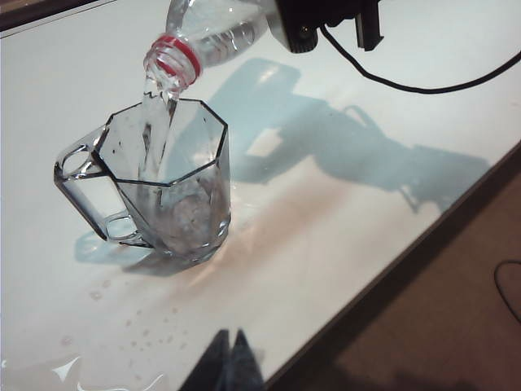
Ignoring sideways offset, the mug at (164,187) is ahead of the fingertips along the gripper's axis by 0.126m.
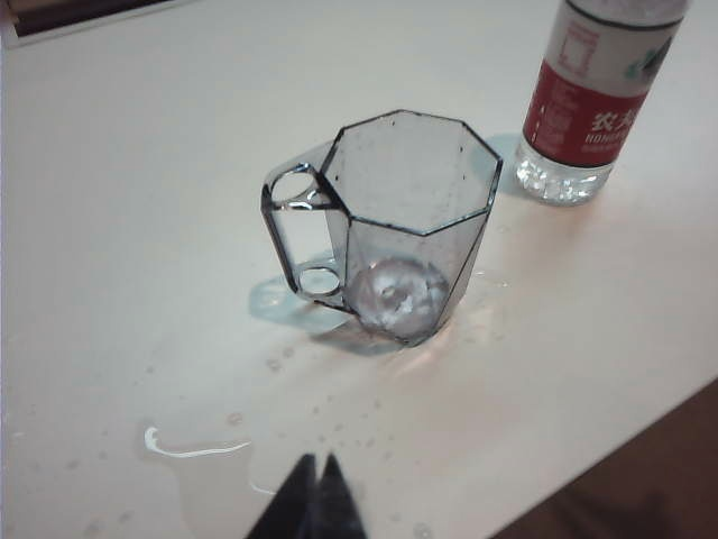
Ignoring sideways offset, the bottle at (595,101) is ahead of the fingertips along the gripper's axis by 0.238m.
